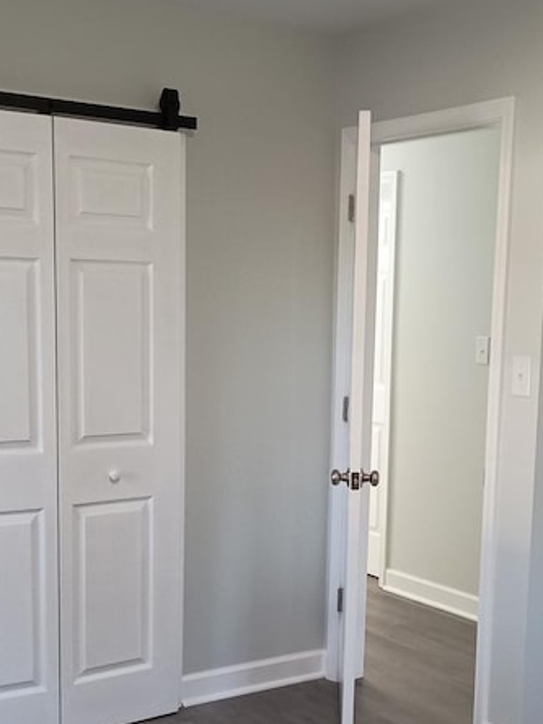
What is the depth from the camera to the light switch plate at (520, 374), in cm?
336.7
